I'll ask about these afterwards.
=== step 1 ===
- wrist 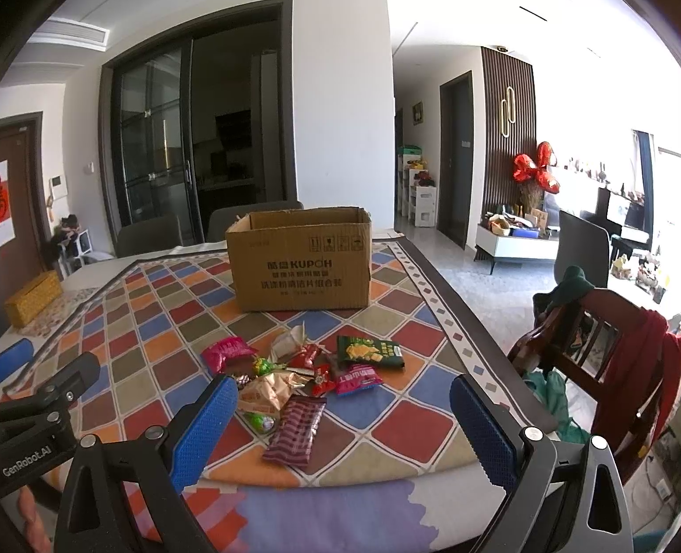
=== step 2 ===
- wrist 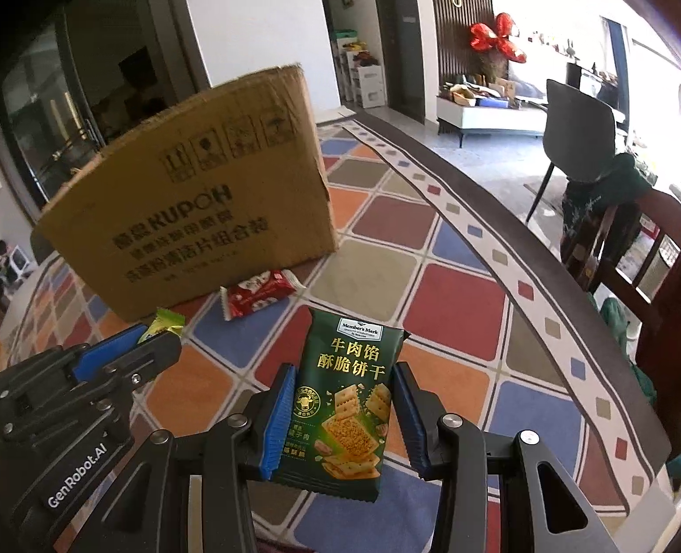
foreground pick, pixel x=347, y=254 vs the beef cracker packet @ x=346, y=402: beef cracker packet @ x=346, y=402
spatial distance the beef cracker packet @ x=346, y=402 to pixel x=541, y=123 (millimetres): 3078
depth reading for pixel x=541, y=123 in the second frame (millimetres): 1824
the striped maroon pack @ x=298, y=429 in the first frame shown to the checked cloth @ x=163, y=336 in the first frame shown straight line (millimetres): 317
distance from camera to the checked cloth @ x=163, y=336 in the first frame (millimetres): 398
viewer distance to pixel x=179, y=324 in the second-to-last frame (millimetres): 430
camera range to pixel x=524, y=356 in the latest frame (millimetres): 145
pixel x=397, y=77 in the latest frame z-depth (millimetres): 2603
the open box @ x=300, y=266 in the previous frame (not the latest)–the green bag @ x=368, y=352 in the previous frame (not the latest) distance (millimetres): 175
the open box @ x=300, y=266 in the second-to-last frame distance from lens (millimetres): 422
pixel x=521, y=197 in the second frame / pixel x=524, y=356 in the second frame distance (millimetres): 1765
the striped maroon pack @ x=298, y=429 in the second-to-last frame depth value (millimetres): 238
